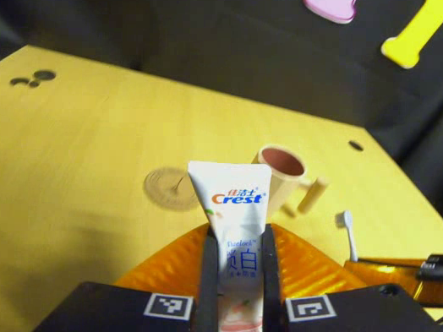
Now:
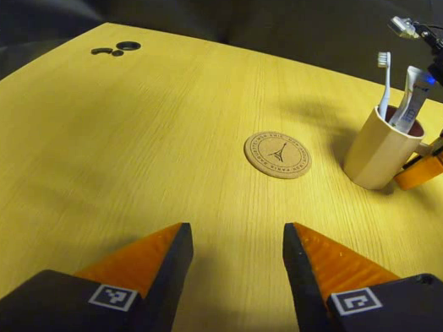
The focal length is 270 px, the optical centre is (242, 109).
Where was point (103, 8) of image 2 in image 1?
[24, 31]
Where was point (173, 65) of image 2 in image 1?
[84, 97]
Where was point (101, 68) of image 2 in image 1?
[19, 100]
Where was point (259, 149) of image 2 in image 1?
[157, 185]
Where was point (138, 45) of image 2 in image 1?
[53, 74]
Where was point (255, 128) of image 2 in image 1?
[157, 163]
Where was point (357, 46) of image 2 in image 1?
[260, 75]
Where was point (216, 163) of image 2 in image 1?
[119, 198]
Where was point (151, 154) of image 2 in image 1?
[64, 190]
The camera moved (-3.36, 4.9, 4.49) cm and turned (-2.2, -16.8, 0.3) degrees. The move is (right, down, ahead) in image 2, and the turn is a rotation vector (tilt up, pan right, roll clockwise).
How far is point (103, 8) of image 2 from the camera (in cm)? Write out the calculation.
Match in image 1: (24, 31)
Lens distortion: too large to triangulate
Depth by eye ≈ 56.1 cm
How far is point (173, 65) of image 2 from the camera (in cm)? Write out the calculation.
Match in image 1: (84, 97)
Lens distortion: too large to triangulate
Depth by eye ≈ 49.6 cm
